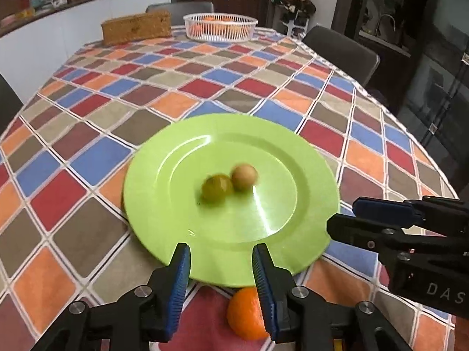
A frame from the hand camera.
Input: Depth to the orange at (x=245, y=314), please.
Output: 13.4 centimeters
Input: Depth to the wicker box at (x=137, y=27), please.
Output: 60.9 centimeters
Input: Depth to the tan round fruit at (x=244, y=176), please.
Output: 22.2 centimeters
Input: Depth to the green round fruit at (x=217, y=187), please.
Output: 20.5 centimeters
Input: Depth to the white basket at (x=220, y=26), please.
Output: 58.6 centimeters
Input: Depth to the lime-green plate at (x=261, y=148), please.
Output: 27.7 centimeters
